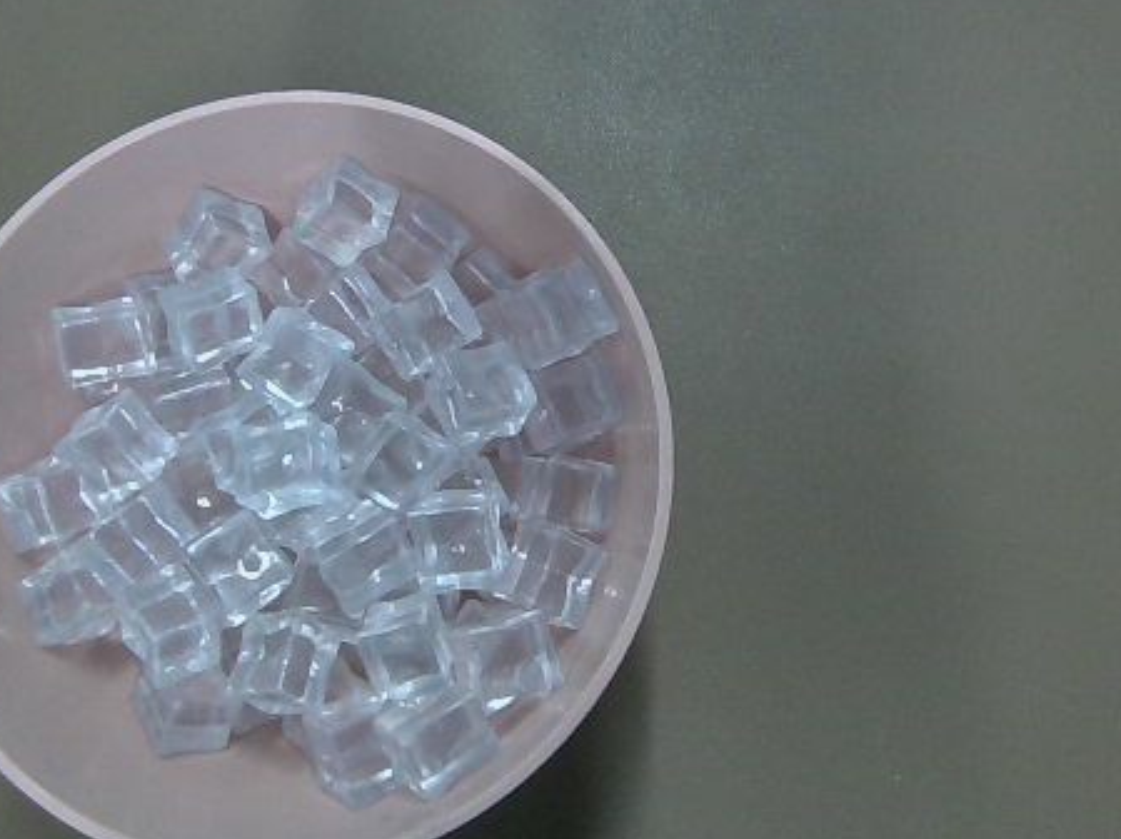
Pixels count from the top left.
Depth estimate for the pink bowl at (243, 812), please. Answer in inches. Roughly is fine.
~12 inches
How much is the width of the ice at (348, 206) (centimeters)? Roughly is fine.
~3 centimeters
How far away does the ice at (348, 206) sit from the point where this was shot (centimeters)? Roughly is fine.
~34 centimeters
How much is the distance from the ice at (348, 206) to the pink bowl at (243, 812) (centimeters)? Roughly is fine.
~17 centimeters
